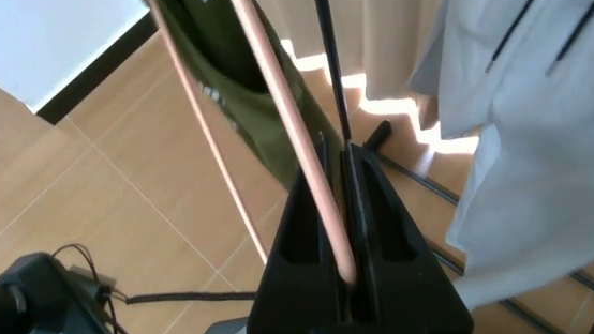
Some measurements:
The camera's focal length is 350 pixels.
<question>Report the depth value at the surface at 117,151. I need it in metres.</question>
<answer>~1.530 m.</answer>
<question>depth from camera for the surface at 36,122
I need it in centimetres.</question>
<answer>~174.3 cm.</answer>
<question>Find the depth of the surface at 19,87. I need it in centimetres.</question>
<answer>~159.4 cm.</answer>
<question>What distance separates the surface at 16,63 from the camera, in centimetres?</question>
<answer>~155.3 cm.</answer>
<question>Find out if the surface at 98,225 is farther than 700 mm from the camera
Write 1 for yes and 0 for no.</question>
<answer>1</answer>
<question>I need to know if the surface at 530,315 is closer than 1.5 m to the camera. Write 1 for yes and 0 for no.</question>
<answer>1</answer>
